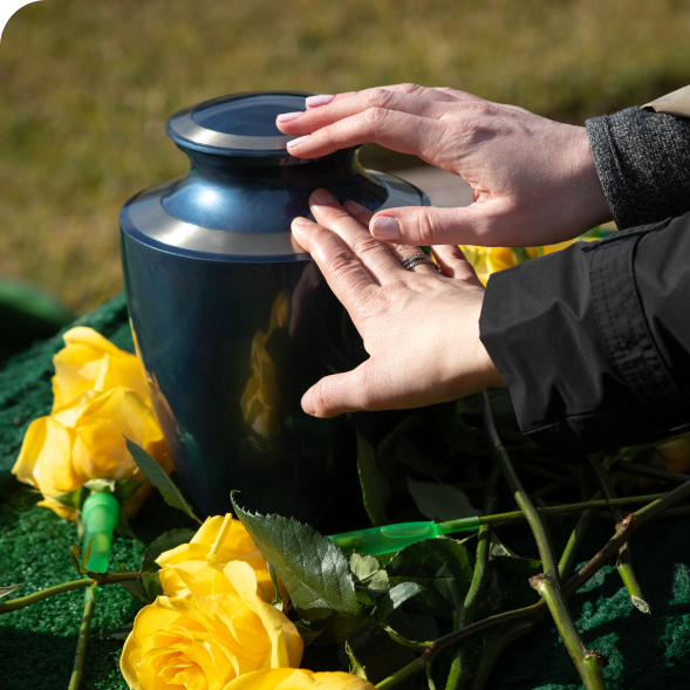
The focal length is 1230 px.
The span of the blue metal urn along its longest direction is 23 centimeters.
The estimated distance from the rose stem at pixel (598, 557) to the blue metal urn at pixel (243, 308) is 24 centimeters.
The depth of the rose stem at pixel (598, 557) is 68 centimeters.
